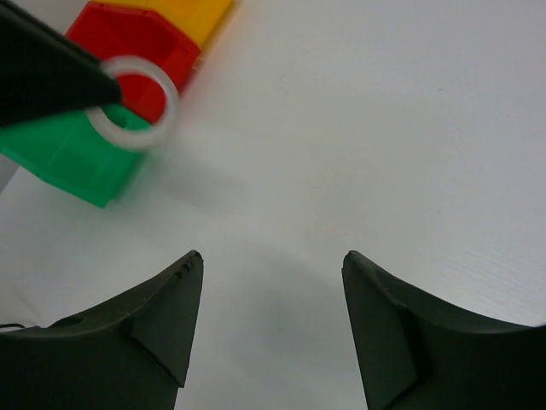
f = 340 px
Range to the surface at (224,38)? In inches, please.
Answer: 18.3 in
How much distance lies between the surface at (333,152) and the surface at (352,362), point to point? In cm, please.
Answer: 20.5 cm
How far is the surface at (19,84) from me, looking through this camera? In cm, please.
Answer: 16.3 cm
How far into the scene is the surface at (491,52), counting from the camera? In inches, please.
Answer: 13.3 in
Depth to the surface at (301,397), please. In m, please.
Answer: 0.289 m
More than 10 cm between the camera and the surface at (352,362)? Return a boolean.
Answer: True
